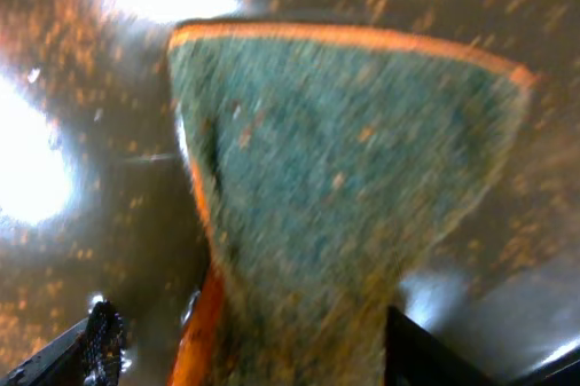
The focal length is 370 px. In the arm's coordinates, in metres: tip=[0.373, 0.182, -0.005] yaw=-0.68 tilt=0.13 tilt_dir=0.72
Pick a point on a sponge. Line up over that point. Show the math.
Sponge: pixel (353, 120)
Where the gripper would land: (244, 324)
Error right in the image ≈ 0.023 m
Error up in the image ≈ 0.052 m
Image right, in the arm's axes = (cos(yaw), sin(yaw)) = (cos(-0.68), sin(-0.68)) = (0.778, -0.629)
Image up, in the arm's axes = (-sin(yaw), cos(yaw)) = (0.629, 0.778)
Move = error right * image right + error up * image up = 0.023 * (0.778, -0.629) + 0.052 * (0.629, 0.778) = (0.051, 0.026) m
New position = tip + move = (0.373, 0.182) + (0.051, 0.026) = (0.424, 0.208) m
Distance to move = sqrt(0.051^2 + 0.026^2) = 0.057 m
Lined up before the move (within 0.02 m)? 0.057 >= 0.02, so no
